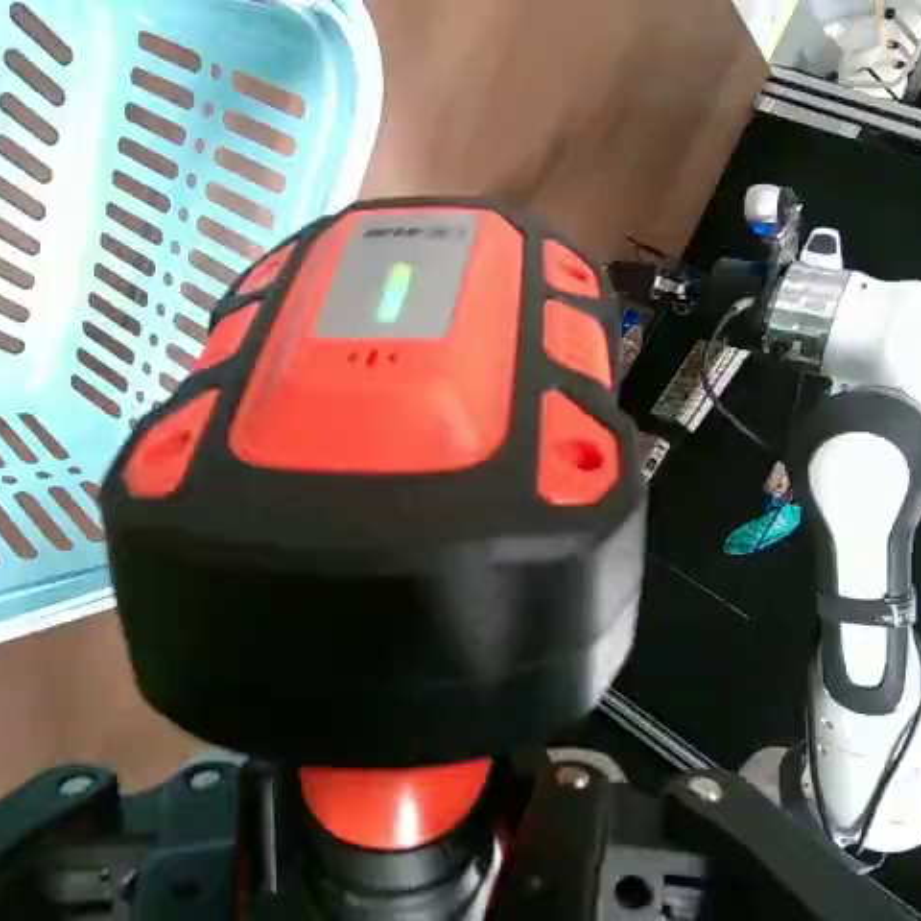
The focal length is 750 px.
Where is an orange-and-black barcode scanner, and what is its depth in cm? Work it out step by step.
Pixel: (375, 517)
Endpoints: (106, 523), (634, 450)
Apparent span = sqrt((634 - 106)**2 + (523 - 450)**2) = 533 px
Real span ~ 5.6 cm
Distance from the camera = focal length * real span / apparent span = 750 * 5.6 / 533 = 7.9 cm
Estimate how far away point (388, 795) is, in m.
0.098
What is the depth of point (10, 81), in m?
0.386
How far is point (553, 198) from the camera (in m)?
0.883
